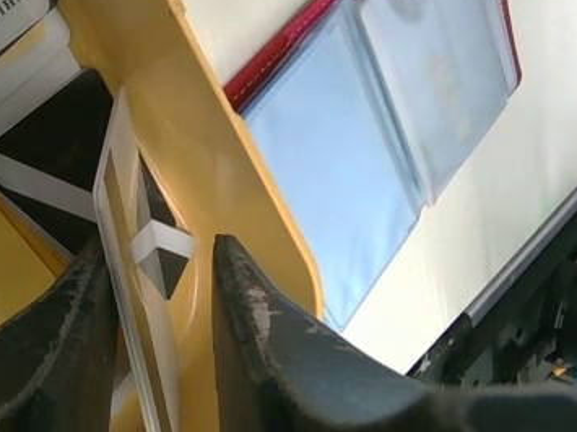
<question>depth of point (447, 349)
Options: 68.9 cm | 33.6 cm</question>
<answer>33.6 cm</answer>
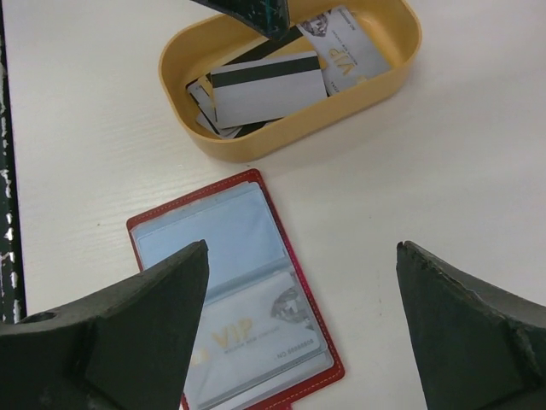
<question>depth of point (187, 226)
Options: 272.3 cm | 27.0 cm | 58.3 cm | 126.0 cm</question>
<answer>27.0 cm</answer>
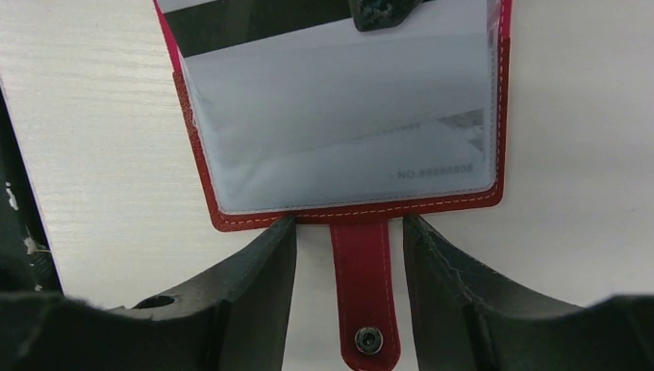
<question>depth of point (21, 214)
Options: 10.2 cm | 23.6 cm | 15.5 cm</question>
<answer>15.5 cm</answer>
